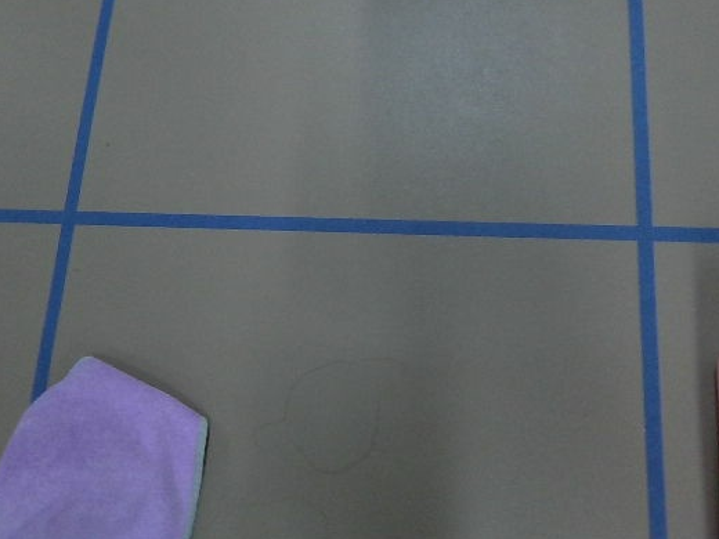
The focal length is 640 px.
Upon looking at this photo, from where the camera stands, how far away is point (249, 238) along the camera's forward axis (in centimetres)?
44.9

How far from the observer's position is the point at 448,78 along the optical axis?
1.484 ft

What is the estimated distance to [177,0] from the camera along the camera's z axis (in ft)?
1.621

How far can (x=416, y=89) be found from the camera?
0.454 metres

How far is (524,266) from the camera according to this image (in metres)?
0.420

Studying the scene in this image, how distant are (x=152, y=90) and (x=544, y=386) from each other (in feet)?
1.156

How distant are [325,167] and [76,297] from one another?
19.9 cm

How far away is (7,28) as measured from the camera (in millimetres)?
509

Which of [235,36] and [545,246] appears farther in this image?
[235,36]

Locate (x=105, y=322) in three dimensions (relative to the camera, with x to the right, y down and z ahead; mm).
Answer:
(-177, 37, 451)

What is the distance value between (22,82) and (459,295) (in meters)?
0.375

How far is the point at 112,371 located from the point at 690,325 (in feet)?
1.227

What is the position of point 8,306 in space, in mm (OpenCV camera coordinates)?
(-250, 26, 463)

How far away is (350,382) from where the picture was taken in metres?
0.421

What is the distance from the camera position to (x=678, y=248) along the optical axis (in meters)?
0.410

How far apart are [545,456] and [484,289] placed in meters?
0.110

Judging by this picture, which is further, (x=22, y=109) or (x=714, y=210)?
(x=22, y=109)

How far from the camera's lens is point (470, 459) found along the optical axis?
0.403 m

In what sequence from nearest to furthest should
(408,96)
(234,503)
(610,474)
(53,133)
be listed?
1. (610,474)
2. (234,503)
3. (408,96)
4. (53,133)

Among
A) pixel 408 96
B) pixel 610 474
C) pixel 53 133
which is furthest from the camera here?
pixel 53 133

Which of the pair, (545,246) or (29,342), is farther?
(29,342)

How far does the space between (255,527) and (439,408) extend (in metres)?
0.138

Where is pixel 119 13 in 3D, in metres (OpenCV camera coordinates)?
(-0.189, -0.202, 0.499)
